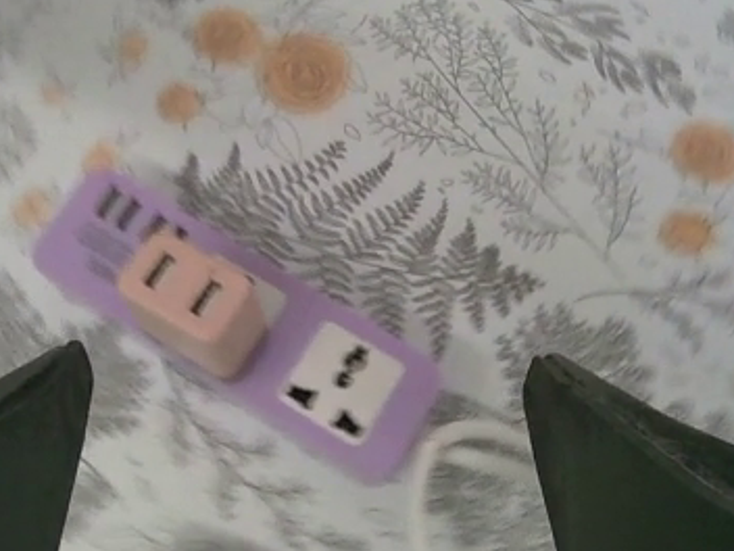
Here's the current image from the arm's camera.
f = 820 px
> After rotating the image 180 degrees, would the socket strip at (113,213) be shown higher than the pink plug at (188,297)?
no
> Treating the image as a 2D array with row 0 at the bottom, is the pink plug in a lower-numbered row than the socket strip?
yes
